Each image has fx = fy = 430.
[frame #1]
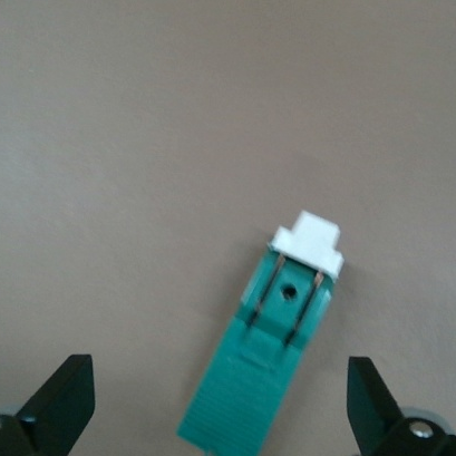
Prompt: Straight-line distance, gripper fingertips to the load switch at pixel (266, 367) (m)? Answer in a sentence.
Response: The distance from the fingertips to the load switch at pixel (266, 367) is 0.068 metres.

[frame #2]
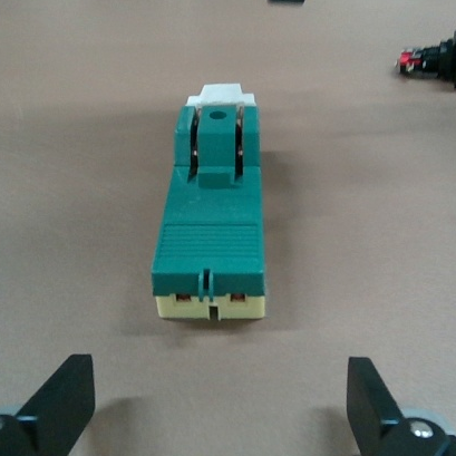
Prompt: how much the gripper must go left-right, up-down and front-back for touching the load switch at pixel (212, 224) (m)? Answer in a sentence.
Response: Relative to the jaws and in their own frame, the load switch at pixel (212, 224) is 0.004 metres to the left, 0.058 metres up and 0.020 metres forward.

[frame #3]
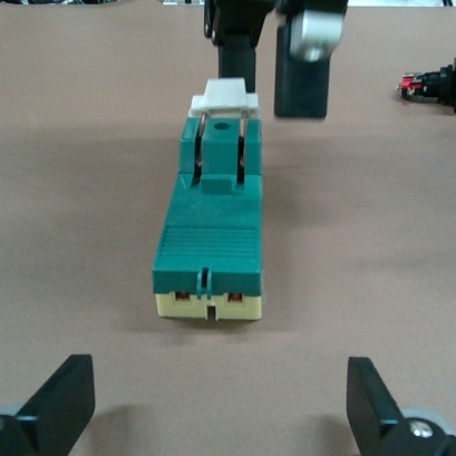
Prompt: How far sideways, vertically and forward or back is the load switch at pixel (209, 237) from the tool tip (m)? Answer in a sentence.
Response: In the end effector's own frame, reaching the load switch at pixel (209, 237) takes a move of 0.005 metres to the left, 0.052 metres up and 0.022 metres forward.

